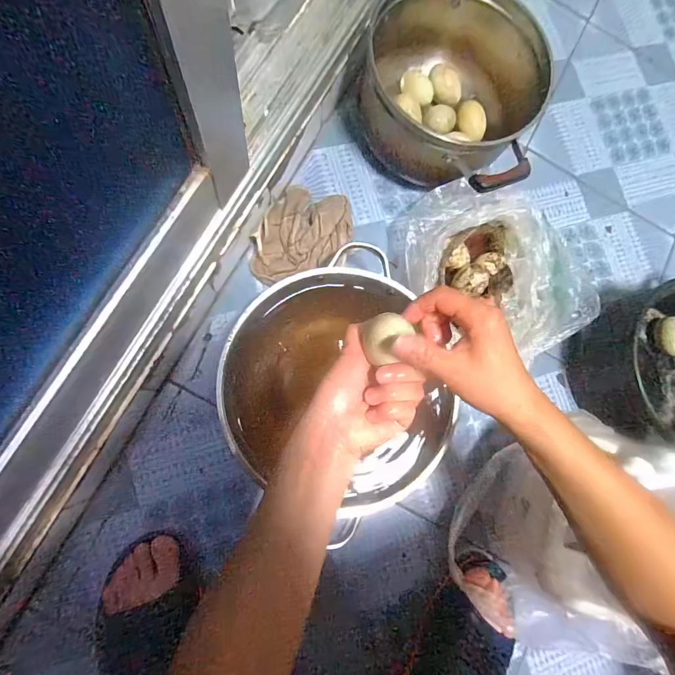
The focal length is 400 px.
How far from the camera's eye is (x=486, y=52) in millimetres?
575

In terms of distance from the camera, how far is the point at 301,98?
1.680 ft

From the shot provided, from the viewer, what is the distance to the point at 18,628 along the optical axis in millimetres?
450

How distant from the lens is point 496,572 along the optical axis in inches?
20.53

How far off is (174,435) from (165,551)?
139mm

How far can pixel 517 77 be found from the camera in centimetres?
57.6

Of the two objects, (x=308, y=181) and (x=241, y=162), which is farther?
(x=308, y=181)

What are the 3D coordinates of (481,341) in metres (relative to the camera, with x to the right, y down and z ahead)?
(0.109, 0.003, 0.301)

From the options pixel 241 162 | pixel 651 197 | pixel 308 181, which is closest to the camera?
pixel 241 162

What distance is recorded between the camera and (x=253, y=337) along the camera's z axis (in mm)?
492

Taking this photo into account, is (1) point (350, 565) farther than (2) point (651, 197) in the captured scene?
No

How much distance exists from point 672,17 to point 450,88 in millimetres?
518

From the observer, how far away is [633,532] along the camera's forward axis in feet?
0.929

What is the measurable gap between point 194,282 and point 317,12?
39.2 cm

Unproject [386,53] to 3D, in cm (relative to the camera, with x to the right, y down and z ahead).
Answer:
(7.4, -43.1, 60.2)

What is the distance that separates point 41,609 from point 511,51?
941 millimetres

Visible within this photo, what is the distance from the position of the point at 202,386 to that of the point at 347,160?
0.403 meters

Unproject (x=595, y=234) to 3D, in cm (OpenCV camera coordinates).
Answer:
(43.0, -17.2, 66.0)

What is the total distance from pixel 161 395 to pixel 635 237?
79.1 cm

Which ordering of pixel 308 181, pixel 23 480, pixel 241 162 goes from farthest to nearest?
pixel 308 181 → pixel 241 162 → pixel 23 480

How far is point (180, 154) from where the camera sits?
362mm

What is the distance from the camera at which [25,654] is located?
444 millimetres

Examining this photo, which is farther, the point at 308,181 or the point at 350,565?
the point at 308,181
